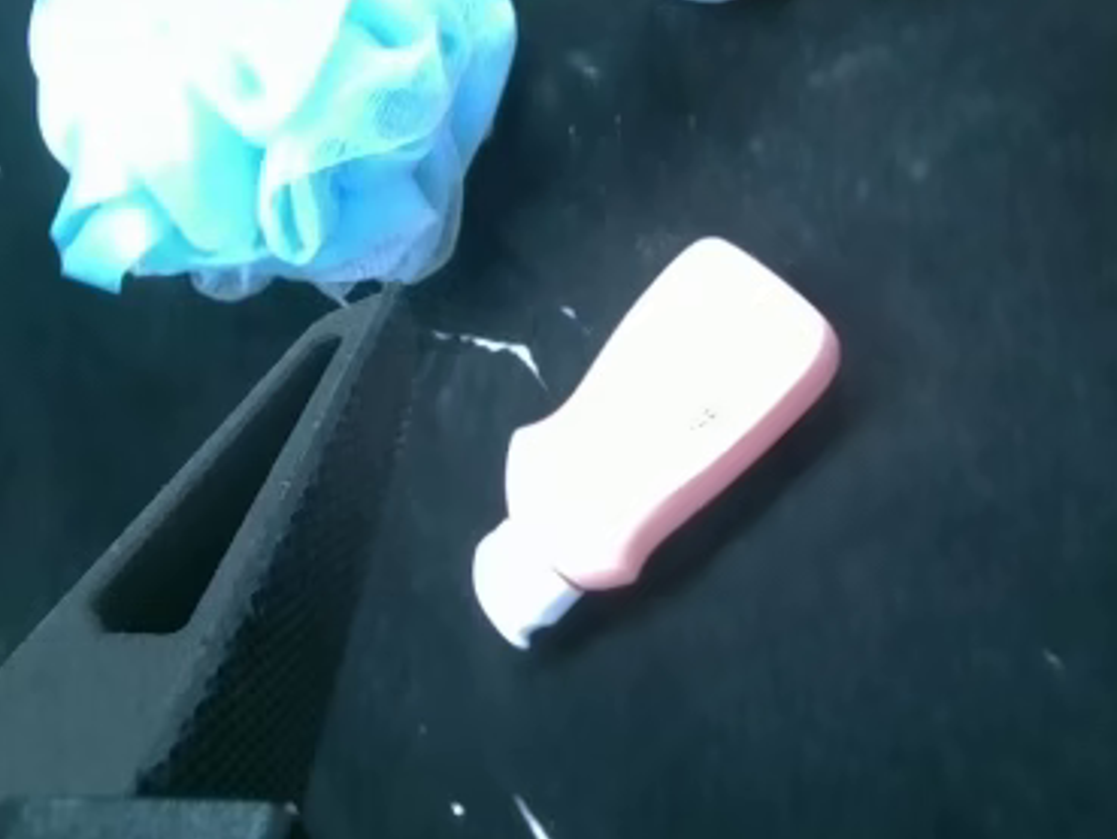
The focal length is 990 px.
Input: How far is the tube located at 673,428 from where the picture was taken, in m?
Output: 0.254
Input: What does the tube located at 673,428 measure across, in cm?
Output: 4.6
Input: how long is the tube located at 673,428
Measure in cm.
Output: 11.8
